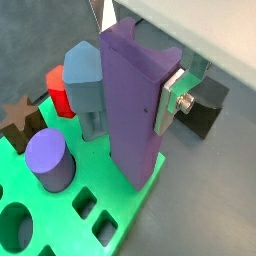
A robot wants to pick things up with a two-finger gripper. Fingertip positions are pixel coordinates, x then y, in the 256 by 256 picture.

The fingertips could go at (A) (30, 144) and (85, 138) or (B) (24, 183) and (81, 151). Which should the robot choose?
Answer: B

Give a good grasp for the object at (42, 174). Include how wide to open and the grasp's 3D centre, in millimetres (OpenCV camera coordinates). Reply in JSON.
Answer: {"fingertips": [[29, 185], [74, 143]], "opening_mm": 71, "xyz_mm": [-101, 37, 221]}

